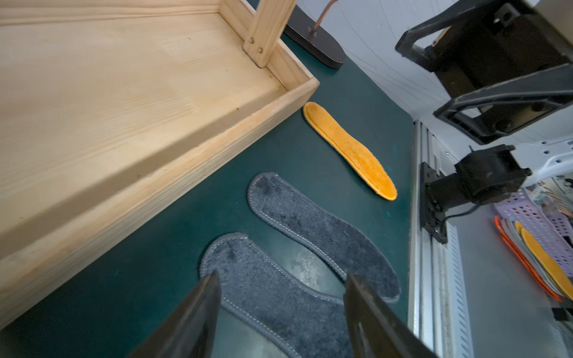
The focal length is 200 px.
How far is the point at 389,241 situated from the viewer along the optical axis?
336mm

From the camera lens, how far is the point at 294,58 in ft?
1.118

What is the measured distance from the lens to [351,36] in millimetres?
611

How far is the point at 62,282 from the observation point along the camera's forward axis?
0.142m

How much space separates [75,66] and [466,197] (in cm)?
63.0

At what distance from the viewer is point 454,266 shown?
0.395m

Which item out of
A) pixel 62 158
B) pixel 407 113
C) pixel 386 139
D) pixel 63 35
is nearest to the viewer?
pixel 62 158

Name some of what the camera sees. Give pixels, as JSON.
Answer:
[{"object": "lilac crate", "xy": [533, 217]}]

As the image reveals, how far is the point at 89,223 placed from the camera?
12.5cm

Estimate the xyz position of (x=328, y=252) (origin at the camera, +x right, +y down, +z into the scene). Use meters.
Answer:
(0.059, 0.097, 0.262)

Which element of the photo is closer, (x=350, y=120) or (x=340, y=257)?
(x=340, y=257)

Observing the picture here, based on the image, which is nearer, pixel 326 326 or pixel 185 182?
pixel 185 182

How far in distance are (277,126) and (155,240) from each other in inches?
8.68

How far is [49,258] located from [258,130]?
0.197 m

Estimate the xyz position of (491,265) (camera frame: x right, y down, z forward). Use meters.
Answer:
(0.489, 0.205, 0.472)

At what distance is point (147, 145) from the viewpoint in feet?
0.688

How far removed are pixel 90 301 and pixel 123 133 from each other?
0.140m

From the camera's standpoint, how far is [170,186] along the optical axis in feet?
0.543
